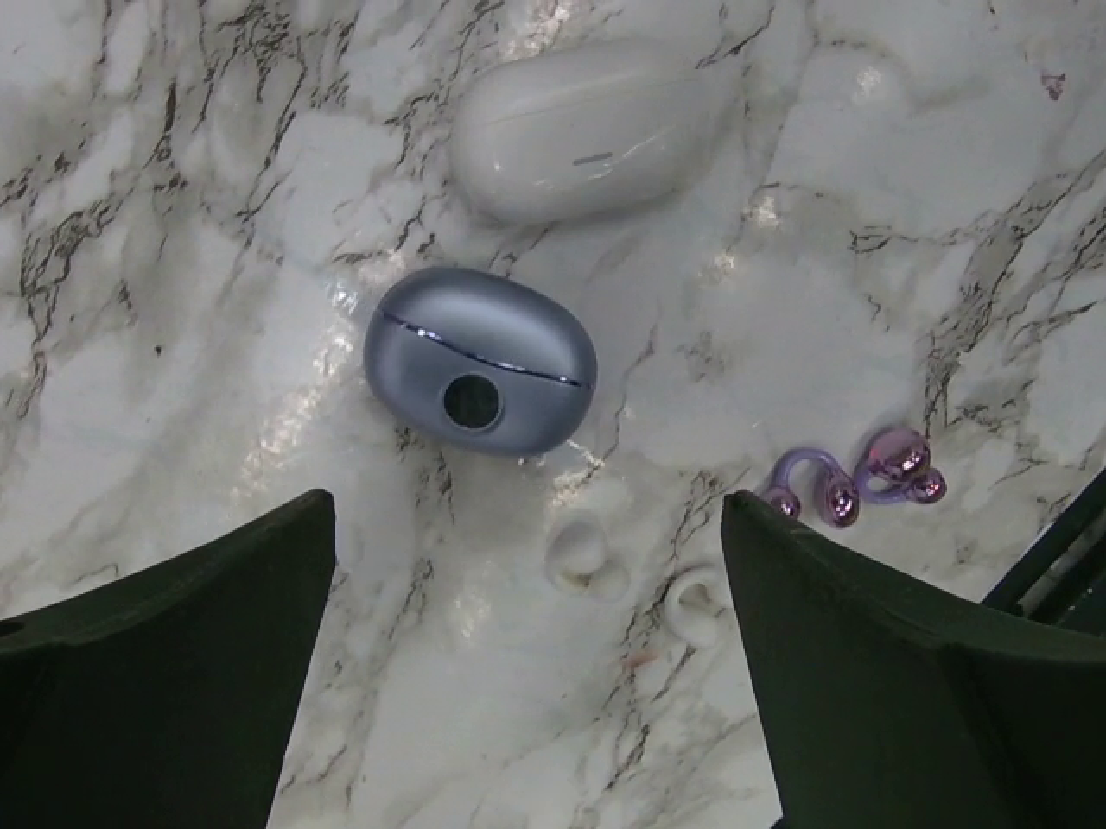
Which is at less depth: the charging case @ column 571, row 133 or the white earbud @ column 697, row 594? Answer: the charging case
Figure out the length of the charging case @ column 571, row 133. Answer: 6.8 centimetres
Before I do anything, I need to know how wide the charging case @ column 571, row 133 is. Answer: 3.9 centimetres
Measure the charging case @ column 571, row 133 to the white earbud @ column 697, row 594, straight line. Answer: 15.0 centimetres
